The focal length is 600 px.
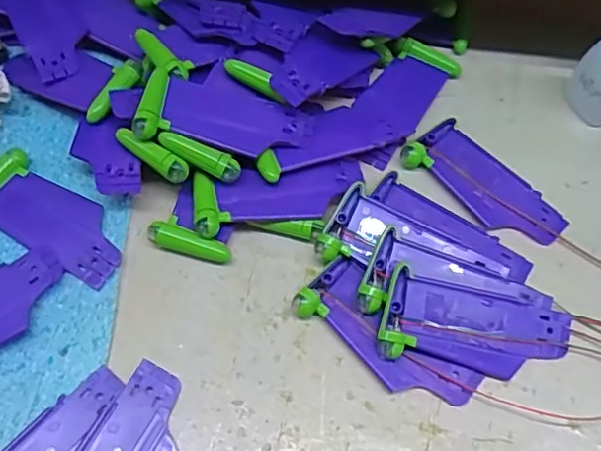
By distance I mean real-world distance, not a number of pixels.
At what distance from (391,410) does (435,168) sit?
0.439ft

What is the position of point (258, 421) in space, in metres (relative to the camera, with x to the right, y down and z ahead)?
(-0.019, 0.089, 0.271)

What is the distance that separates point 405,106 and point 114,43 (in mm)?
177

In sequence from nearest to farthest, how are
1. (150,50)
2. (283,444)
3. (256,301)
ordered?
1. (283,444)
2. (256,301)
3. (150,50)

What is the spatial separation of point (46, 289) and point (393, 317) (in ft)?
0.556

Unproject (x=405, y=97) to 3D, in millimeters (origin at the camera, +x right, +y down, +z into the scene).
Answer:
(62, -76, 352)

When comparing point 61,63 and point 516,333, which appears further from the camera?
point 61,63

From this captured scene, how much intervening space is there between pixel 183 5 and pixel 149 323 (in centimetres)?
18.7

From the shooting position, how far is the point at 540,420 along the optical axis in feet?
0.898

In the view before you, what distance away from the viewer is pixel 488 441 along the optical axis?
26.9 centimetres

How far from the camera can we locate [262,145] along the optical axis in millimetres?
313

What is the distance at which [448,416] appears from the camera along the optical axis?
0.274m

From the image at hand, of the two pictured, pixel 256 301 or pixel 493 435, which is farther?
pixel 256 301

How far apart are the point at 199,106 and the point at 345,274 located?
117mm

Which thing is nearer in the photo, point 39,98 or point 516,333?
point 516,333

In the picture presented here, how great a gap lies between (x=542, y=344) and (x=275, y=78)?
0.625 ft

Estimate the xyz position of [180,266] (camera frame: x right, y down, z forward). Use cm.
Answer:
(-6.1, 2.1, 30.4)

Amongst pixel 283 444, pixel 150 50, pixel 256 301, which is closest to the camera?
pixel 283 444

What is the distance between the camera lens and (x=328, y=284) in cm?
29.7

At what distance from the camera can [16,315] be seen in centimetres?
28.4

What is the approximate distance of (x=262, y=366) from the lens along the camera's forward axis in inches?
11.14

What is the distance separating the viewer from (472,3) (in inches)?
15.26

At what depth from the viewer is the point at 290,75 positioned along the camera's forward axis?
1.054 ft
